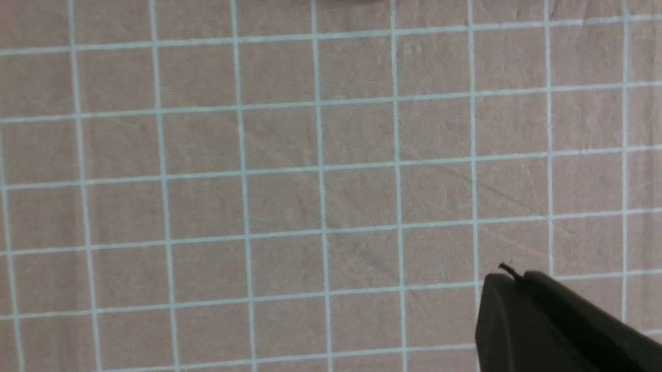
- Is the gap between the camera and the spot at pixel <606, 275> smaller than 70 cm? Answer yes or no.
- Yes.
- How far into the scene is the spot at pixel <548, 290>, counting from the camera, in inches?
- 4.1 in.
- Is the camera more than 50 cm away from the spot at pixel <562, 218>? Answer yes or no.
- No.
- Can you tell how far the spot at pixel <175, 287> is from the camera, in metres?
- 0.291 m.
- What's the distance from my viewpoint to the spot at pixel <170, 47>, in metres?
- 0.278 m.
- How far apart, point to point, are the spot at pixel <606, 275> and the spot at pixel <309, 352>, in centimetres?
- 19.9 cm.
